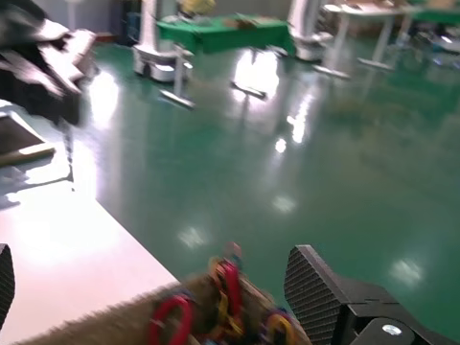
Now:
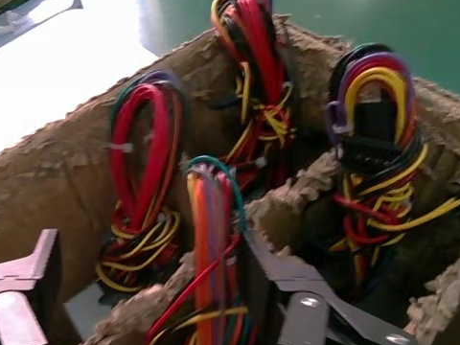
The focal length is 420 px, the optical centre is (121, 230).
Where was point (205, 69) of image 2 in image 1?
[202, 290]
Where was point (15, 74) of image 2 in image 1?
[32, 230]
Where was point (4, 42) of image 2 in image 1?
[6, 191]
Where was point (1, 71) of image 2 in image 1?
[20, 225]
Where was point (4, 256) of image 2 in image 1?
out of view
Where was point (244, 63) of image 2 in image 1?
[223, 294]
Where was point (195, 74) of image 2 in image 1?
[197, 292]
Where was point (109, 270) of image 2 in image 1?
out of view
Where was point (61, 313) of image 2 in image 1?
out of view
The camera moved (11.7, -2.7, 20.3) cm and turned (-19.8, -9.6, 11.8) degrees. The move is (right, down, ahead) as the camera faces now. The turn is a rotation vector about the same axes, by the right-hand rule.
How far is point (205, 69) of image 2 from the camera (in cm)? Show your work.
In image 1: (202, 290)
Lens distortion: small
With the camera's turn undone = (202, 290) rotated by (19.8, 9.6, -11.8) degrees = (276, 116)
Disparity in x = 276 - 205 = 71 px
Pixels from centre = 276 - 121 = 155 px
Depth = (focal length * move right - pixels from centre * move ahead) / disparity = (420 * 11.7 - 155 * 20.3) / 71 = (4914 - 3146.5) / 71 = 1767.5 / 71 = 24.9 cm
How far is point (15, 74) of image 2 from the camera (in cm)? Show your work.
In image 1: (32, 230)
Lens distortion: small
With the camera's turn undone = (32, 230) rotated by (19.8, 9.6, -11.8) degrees = (88, 93)
Disparity in x = 88 - 15 = 73 px
Pixels from centre = 88 - 121 = -33 px
Depth = (focal length * move right - pixels from centre * move ahead) / disparity = (420 * 11.7 - (-33) * 20.3) / 73 = (4914 - (-669.9)) / 73 = 5583.9 / 73 = 76.5 cm
